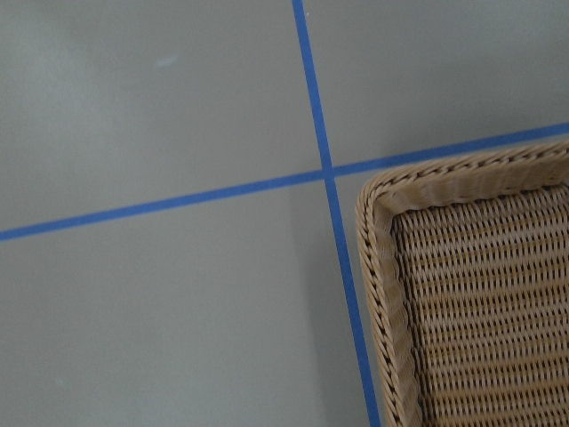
- How distant is the spot at 519,152 from the spot at 431,397? Report lengths in mm. Leave out the unit.
= 224
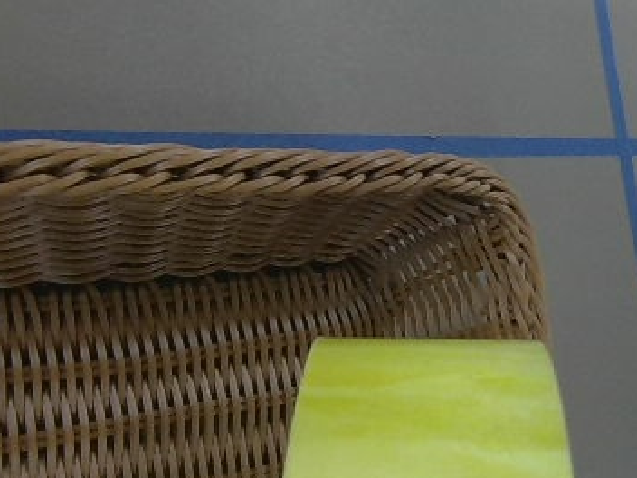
- How distant is the spot at 603,277 from the spot at 431,31? Report lengths in mm. Leave out the unit.
= 155
